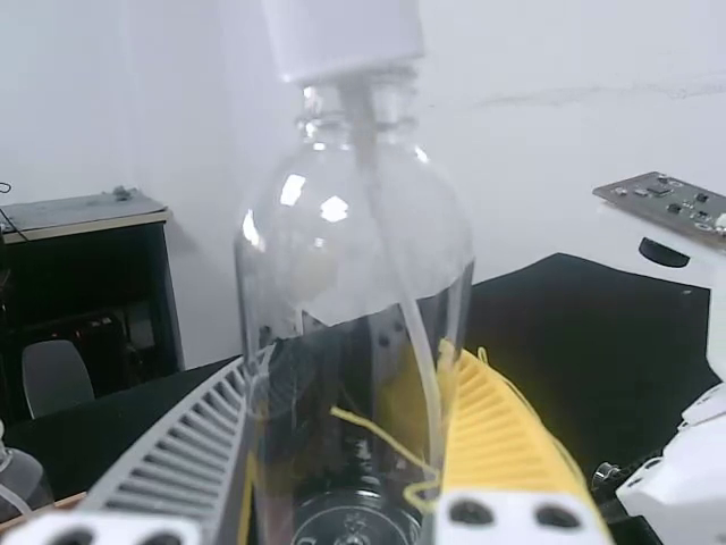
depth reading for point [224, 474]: 8.6 centimetres
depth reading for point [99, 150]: 123.4 centimetres
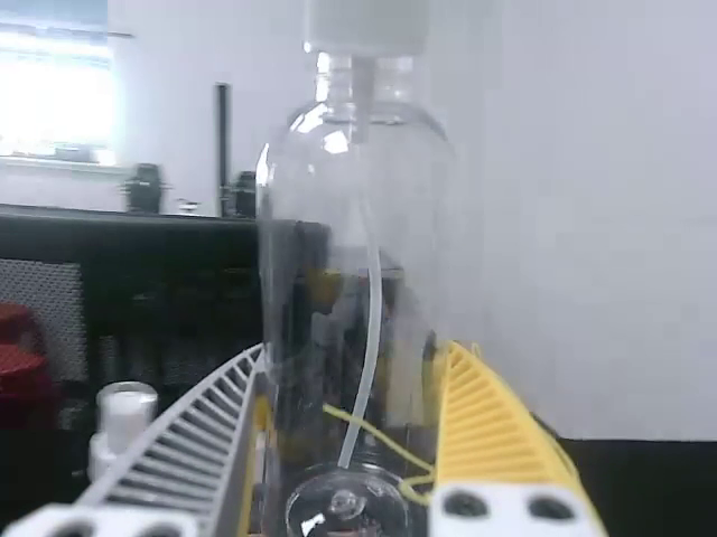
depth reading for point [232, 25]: 170.6 centimetres
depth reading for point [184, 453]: 8.7 centimetres
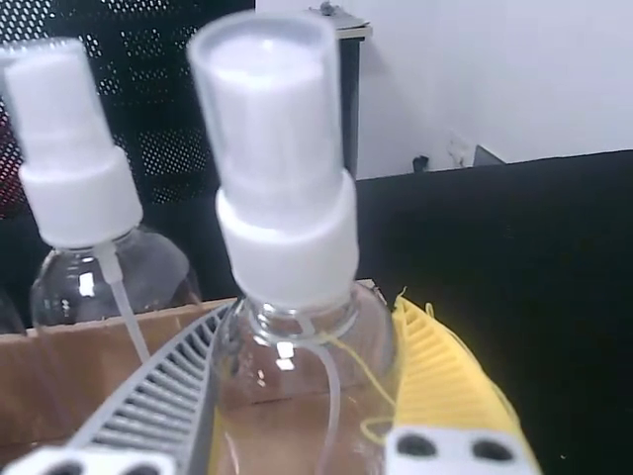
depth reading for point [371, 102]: 167.0 centimetres
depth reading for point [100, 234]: 10.1 centimetres
